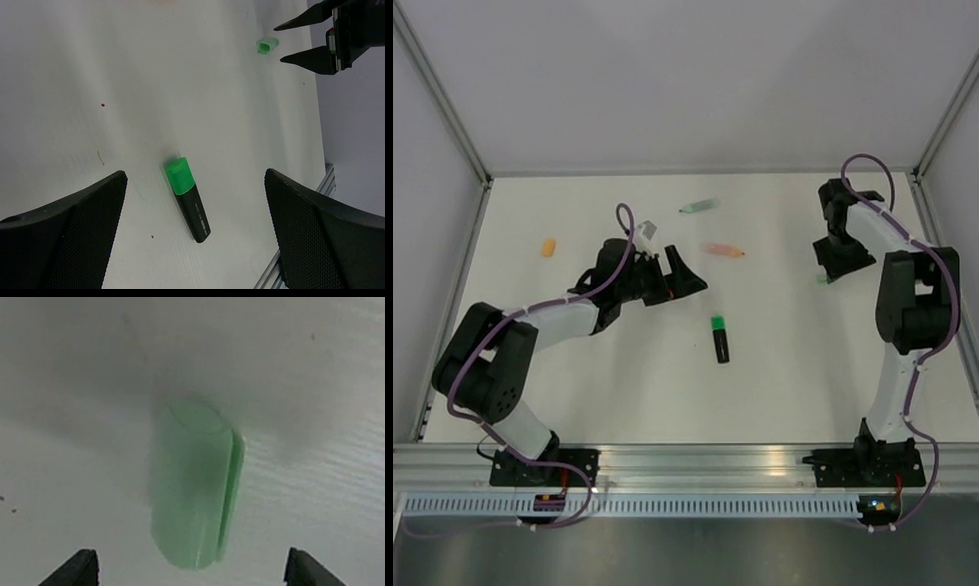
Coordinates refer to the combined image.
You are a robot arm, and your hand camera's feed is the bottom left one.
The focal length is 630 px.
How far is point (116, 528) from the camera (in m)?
0.188
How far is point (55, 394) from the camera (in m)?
0.167
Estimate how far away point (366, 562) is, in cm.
18.7
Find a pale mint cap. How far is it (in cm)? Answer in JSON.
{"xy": [198, 483], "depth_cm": 17.4}
